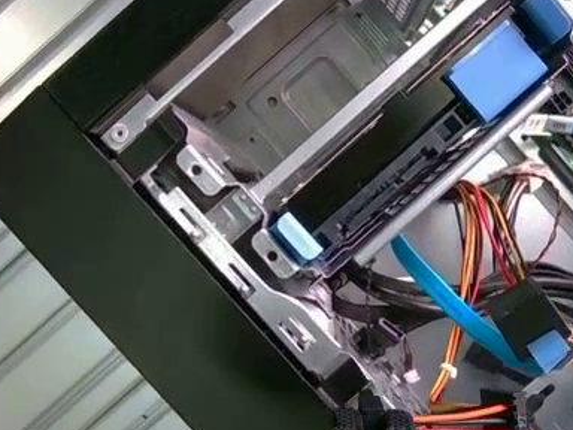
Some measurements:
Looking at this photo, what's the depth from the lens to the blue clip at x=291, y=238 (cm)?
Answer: Roughly 18.3 centimeters
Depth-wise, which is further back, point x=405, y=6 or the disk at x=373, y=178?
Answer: Point x=405, y=6
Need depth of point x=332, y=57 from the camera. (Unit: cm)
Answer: Roughly 33.9 centimeters
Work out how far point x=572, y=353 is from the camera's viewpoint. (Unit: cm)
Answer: Roughly 28.2 centimeters
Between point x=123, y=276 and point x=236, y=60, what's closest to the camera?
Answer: Point x=123, y=276
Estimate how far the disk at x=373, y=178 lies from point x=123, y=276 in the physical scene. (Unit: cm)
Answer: Roughly 8.3 centimeters
